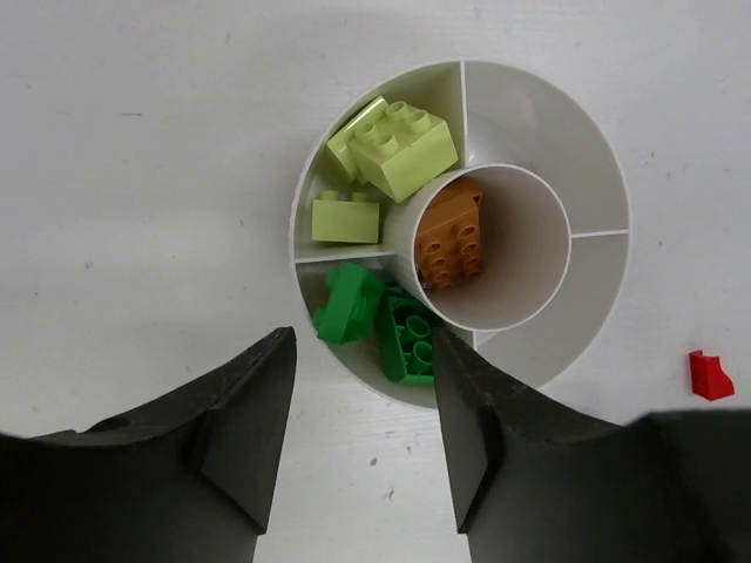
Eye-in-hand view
Horizontally in the camera view, the space between the red lego at pixel (710, 381) and the orange-brown lego at pixel (447, 246) lies on which side of the red lego at pixel (710, 381), left or right?
=> Left
After a 180-degree roll of the camera about its lens axis, is the orange-brown lego at pixel (447, 246) pictured to the left or right of the red lego at pixel (710, 381)?
=> Right
For the orange-brown lego at pixel (447, 246) and the red lego at pixel (710, 381) to be equally far from the camera by moving only the red lego at pixel (710, 381), should the red lego at pixel (710, 381) go toward the camera or away from the camera?
=> Toward the camera
